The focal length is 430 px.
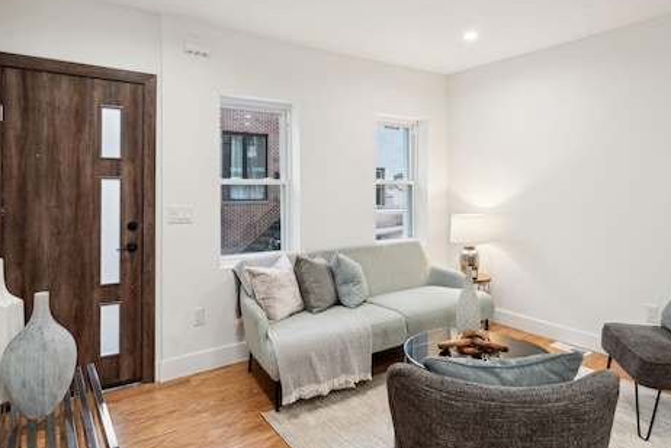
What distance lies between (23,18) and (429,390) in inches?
124

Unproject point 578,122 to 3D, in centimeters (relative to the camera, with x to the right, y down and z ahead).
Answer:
(212, -88, 358)

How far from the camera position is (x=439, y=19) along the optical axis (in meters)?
3.11

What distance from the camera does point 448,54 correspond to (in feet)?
12.9

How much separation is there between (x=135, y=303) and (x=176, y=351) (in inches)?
18.2

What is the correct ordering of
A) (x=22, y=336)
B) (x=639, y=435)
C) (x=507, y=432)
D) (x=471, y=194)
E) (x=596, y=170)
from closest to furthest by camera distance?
(x=507, y=432), (x=22, y=336), (x=639, y=435), (x=596, y=170), (x=471, y=194)

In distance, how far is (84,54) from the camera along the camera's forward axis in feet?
9.28

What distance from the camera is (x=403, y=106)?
14.3 feet

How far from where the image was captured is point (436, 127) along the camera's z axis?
4.65 meters

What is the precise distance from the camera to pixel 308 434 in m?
2.48

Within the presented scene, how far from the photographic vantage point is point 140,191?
3061 millimetres

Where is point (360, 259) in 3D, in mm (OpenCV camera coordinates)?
(232, 308, 3815)

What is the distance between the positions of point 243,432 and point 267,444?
195 millimetres

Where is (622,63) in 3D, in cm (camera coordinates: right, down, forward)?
(230, -129, 326)

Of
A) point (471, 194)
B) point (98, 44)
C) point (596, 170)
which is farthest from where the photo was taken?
point (471, 194)

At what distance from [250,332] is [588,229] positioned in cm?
290

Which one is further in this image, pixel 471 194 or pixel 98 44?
pixel 471 194

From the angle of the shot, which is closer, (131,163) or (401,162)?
(131,163)

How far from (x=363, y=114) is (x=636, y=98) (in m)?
2.26

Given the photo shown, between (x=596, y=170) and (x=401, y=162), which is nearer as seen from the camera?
(x=596, y=170)

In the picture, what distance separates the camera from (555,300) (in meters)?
3.86

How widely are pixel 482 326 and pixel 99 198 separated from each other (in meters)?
3.36

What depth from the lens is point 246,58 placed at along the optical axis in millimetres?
3410
